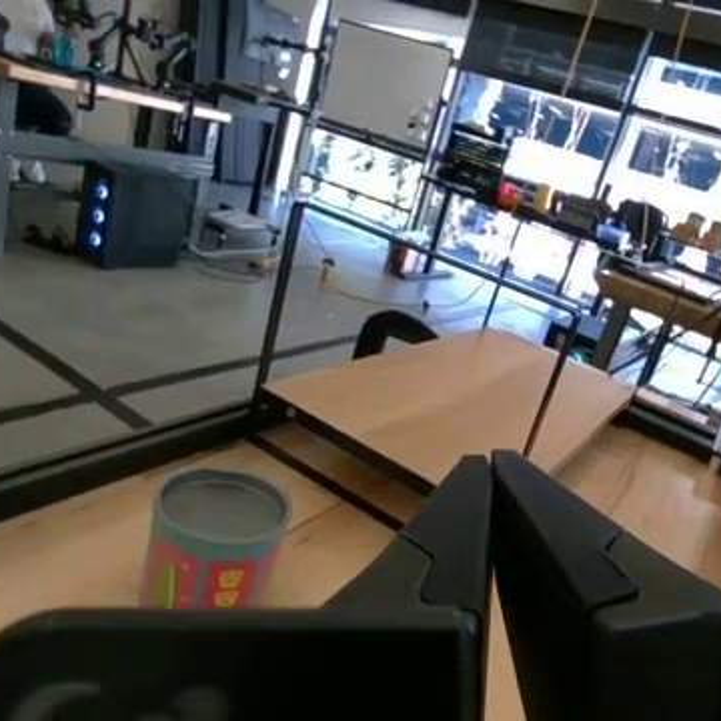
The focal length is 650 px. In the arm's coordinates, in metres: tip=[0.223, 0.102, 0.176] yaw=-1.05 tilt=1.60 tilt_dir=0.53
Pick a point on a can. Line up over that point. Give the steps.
Can: at (223, 511)
Where the gripper would land: below the image
Gap right in the image: about -0.072 m
Gap up in the image: about 0.184 m
Image right, in the arm's axes = (cos(yaw), sin(yaw)) = (cos(-1.05), sin(-1.05)) = (0.498, -0.867)
Image up, in the arm's axes = (-sin(yaw), cos(yaw)) = (0.867, 0.498)
Move = gap right * image right + gap up * image up = -0.072 * (0.498, -0.867) + 0.184 * (0.867, 0.498) = (0.124, 0.154) m
Goal = tip + move = (0.223, 0.102) + (0.124, 0.154) = (0.347, 0.256) m
Length of the move = sqrt(0.124^2 + 0.154^2) = 0.198 m
Lined up before moving (within 0.02 m)? 0.198 >= 0.02, so no
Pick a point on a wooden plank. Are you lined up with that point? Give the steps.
Wooden plank: at (435, 401)
Where the gripper would land: below the image
Gap right in the image: about 0.039 m
Gap up in the image: about 0.405 m
Image right, in the arm's axes = (cos(yaw), sin(yaw)) = (cos(-1.05), sin(-1.05)) = (0.498, -0.867)
Image up, in the arm's axes = (-sin(yaw), cos(yaw)) = (0.867, 0.498)
Move = gap right * image right + gap up * image up = 0.039 * (0.498, -0.867) + 0.405 * (0.867, 0.498) = (0.371, 0.168) m
Goal = tip + move = (0.223, 0.102) + (0.371, 0.168) = (0.594, 0.270) m
Length of the move = sqrt(0.371^2 + 0.168^2) = 0.407 m
Lined up (within 0.02 m)? 0.407 >= 0.02, so no
